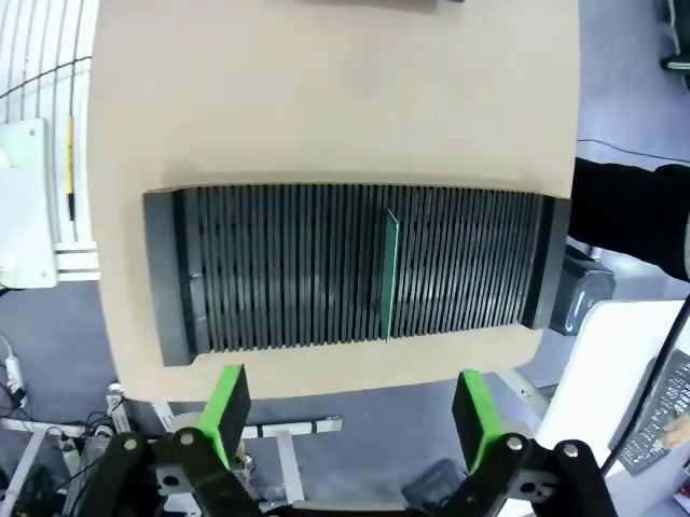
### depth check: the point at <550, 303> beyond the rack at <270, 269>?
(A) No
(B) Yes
B

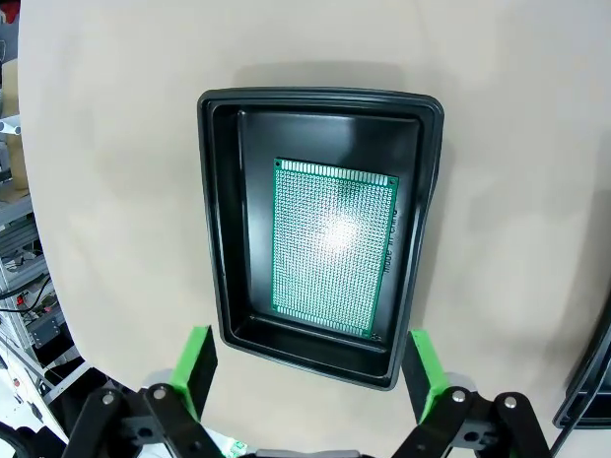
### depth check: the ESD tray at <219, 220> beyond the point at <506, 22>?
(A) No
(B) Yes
B

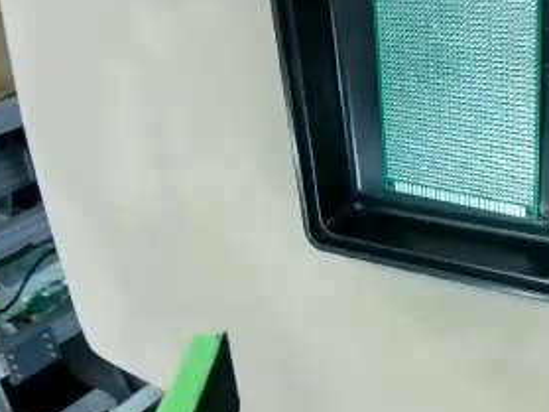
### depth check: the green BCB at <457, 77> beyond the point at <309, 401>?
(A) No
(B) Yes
A

